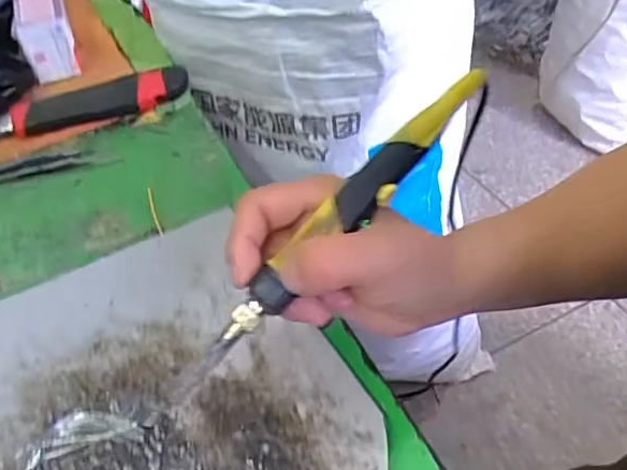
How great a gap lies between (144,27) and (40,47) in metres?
0.136

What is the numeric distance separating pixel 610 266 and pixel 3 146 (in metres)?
0.451

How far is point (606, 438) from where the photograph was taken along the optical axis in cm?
99.3

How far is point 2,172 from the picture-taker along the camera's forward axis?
482mm

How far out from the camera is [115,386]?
33.2cm

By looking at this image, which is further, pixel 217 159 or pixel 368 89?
pixel 368 89

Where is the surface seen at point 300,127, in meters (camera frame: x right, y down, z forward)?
(-0.012, -0.101, 0.580)

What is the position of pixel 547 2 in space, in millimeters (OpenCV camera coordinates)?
(640, -637, 1661)

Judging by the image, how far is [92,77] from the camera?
1.945 feet

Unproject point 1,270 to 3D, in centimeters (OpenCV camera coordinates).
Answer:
(-20.2, 2.3, 41.6)

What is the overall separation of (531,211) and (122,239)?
0.265 m

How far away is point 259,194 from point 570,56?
135.7 centimetres

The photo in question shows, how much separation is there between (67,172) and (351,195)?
0.933 ft

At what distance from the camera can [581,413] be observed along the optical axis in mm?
1032

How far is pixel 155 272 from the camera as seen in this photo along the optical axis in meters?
0.385

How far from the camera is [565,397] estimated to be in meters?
1.050

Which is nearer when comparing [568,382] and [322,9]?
[322,9]

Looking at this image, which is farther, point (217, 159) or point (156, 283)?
point (217, 159)

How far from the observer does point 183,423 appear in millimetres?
310

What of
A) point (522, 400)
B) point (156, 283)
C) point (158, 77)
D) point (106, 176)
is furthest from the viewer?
point (522, 400)

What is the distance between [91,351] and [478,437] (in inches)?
32.11

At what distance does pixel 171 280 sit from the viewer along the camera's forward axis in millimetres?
378

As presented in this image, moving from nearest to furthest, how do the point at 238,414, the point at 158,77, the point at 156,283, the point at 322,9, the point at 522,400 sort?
the point at 238,414
the point at 156,283
the point at 158,77
the point at 322,9
the point at 522,400
